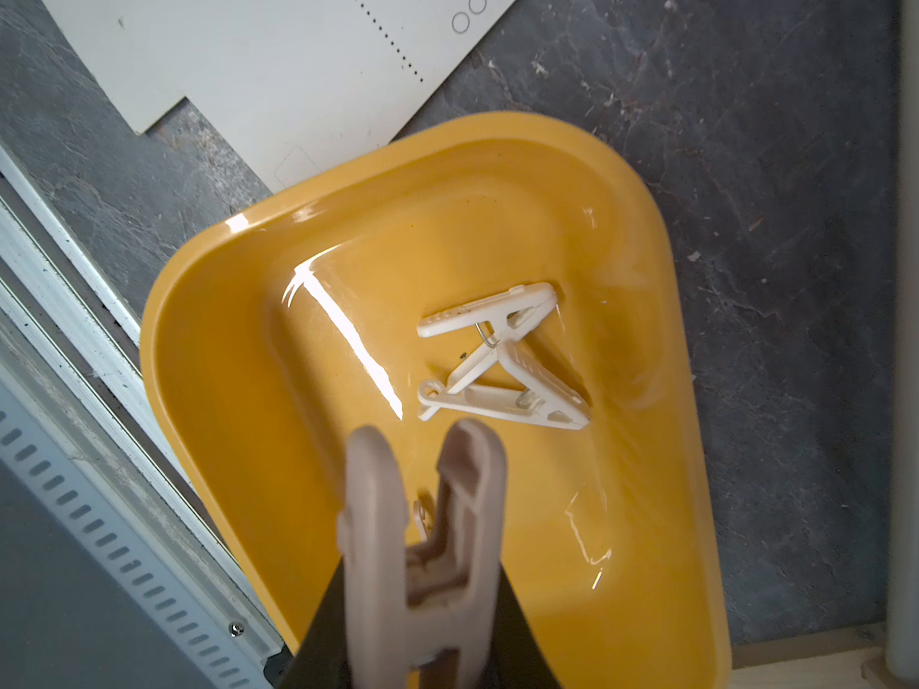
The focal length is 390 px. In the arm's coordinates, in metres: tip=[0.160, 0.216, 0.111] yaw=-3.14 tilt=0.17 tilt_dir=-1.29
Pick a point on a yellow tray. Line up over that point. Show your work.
Yellow tray: at (196, 340)
Where the gripper would land: (421, 389)
Gap right in the image ~ -0.080 m
Gap up in the image ~ 0.034 m
Image right, in the arm's axes = (cos(yaw), sin(yaw)) = (cos(-3.14), sin(-3.14)) = (-1.000, -0.002)
Image up, in the arm's axes = (-sin(yaw), cos(yaw)) = (0.002, -1.000)
Move = gap right * image right + gap up * image up = -0.080 * (-1.000, -0.002) + 0.034 * (0.002, -1.000) = (0.080, -0.034) m
New position = tip + move = (0.160, 0.216) + (0.080, -0.034) = (0.240, 0.182) m
Distance to move = sqrt(0.080**2 + (-0.034)**2) = 0.087 m
Lined up already (within 0.02 m)? 0.087 >= 0.02, so no
